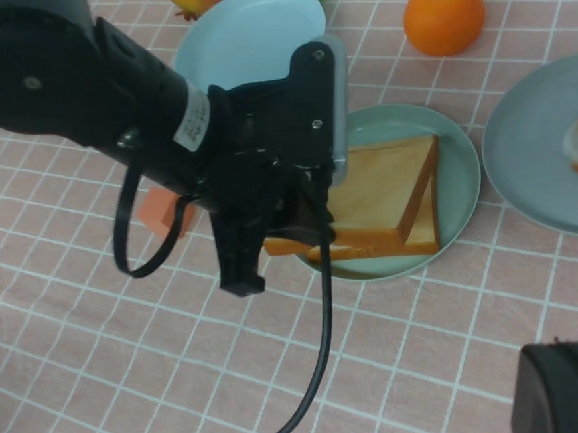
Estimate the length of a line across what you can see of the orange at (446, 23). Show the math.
True size ≈ 7.5 cm
Opposite edges: (403, 23), (483, 23)
Size in the image = 483 - 403 = 80 px
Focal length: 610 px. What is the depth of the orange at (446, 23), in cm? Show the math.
Depth = focal length · true size / size in the image = 610 · 7.5 / 80 = 57.2 cm
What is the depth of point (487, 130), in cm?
52.7
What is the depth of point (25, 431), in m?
0.565
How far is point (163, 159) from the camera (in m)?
0.313
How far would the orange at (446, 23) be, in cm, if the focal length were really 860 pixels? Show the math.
Depth = focal length · true size / size in the image = 860 · 7.5 / 80 = 80.6 cm
